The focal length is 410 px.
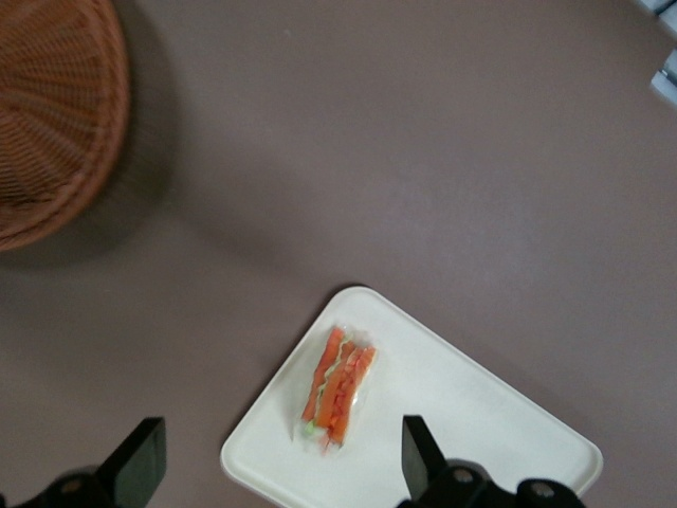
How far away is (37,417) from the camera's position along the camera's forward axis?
43.7 cm

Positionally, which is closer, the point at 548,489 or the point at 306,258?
the point at 548,489

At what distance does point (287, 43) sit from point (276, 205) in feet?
0.489

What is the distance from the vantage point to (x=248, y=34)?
0.372 metres

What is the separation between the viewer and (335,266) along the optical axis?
0.418 m

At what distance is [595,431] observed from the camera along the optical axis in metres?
0.464

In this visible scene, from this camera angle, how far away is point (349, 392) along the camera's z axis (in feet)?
1.338

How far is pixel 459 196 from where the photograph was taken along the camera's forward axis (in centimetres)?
40.8

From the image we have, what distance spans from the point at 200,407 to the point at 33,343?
0.183m

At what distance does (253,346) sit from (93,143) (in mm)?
246

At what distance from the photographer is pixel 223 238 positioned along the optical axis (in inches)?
16.07

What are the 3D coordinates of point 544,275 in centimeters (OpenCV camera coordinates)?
(21.2, 1.7, 42.7)

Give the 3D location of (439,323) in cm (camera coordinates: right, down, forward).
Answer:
(10.4, 6.8, 43.4)

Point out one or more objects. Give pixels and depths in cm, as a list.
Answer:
- tray [476, 424]: 45.6 cm

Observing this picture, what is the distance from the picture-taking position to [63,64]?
0.358 m

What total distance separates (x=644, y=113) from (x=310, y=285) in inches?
14.55

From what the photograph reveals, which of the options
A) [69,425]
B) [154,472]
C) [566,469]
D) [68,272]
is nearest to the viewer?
[154,472]

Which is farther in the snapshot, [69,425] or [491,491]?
[69,425]
